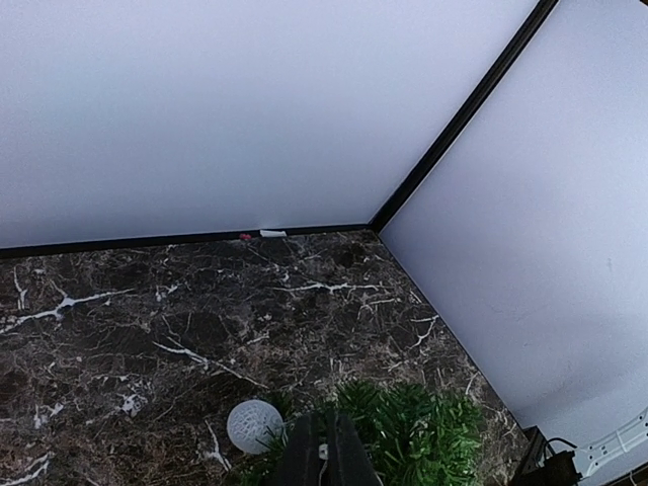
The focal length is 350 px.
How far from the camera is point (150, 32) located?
0.313 m

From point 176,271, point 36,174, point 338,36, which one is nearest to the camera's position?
point 36,174

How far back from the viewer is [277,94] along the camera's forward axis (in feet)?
1.604

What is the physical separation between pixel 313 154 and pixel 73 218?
433 mm

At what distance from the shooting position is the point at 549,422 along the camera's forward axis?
0.659 metres

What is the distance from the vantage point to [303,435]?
7.8cm

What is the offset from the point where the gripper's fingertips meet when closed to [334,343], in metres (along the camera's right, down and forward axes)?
(0.030, 0.117, 0.488)

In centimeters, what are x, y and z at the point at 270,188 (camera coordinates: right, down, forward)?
(-8.5, -10.5, 65.2)

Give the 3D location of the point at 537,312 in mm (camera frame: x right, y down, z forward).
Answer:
(526, 161, 699)

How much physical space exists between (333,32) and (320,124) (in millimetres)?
173

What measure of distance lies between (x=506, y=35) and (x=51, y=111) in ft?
2.959

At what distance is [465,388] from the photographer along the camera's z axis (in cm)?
66.5

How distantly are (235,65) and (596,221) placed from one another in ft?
2.523

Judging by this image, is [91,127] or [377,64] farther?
[377,64]

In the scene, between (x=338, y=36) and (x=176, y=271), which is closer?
(x=338, y=36)

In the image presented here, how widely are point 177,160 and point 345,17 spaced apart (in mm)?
327

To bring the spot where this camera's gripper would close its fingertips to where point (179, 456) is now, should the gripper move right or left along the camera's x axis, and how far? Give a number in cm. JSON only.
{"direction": "left", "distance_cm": 15.9}

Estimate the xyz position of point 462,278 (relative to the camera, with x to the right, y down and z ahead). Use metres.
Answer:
(0.379, 0.089, 0.841)

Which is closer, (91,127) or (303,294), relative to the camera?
(91,127)

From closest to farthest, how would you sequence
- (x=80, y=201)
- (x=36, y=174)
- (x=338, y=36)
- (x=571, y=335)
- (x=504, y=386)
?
(x=36, y=174), (x=80, y=201), (x=338, y=36), (x=571, y=335), (x=504, y=386)

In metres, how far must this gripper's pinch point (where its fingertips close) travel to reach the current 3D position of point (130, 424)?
0.351

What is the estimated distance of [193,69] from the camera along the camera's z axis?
1.256 ft

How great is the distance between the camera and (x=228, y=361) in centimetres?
45.5

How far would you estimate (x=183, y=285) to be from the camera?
1.662 ft

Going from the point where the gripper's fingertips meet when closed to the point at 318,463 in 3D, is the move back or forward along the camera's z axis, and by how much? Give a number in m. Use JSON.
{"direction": "back", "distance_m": 0.024}

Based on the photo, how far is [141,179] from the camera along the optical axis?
18.23 inches

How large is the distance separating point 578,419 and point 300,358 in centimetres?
72.0
